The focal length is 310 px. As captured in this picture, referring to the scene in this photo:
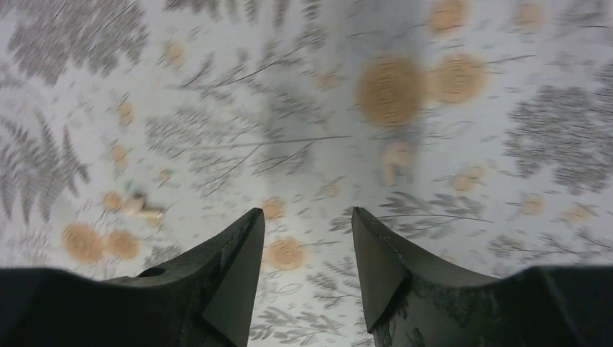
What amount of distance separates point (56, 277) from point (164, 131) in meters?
0.226

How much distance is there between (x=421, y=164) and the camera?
0.697 feet

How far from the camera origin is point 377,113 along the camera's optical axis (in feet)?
0.686

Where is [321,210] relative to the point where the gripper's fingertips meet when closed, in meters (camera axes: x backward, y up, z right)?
(-0.084, -0.006, 0.010)

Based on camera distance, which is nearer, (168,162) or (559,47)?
(559,47)

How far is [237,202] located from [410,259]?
17.9cm

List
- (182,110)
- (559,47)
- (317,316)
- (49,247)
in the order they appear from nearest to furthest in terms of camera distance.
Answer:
(559,47), (182,110), (317,316), (49,247)

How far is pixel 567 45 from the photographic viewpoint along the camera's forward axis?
18.2 cm

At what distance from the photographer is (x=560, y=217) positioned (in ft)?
0.678

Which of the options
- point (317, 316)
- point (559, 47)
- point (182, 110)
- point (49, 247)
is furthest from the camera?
point (49, 247)

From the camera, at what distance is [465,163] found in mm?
208

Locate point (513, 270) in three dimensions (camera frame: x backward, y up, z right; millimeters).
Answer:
(-221, -67, 146)

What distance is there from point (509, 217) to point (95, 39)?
1.057ft

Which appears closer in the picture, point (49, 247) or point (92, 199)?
point (92, 199)

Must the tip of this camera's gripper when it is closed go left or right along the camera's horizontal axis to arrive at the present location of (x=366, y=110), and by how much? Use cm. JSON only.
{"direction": "right", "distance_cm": 3.9}

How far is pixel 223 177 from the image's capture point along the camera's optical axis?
239mm

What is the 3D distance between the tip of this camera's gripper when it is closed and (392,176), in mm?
92

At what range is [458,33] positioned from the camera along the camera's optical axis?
189 millimetres

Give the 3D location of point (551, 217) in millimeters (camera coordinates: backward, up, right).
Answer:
(-208, -27, 163)

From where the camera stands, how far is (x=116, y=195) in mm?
259

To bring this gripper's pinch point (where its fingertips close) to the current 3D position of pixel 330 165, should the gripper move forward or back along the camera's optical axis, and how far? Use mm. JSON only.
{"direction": "forward", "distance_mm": 74}

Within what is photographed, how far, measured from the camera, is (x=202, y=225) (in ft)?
0.830

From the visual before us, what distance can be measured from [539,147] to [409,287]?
0.608ft

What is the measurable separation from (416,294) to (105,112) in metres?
0.265

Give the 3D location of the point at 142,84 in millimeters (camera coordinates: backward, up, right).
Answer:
(-231, 69, -125)

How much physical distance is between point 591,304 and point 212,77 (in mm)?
229
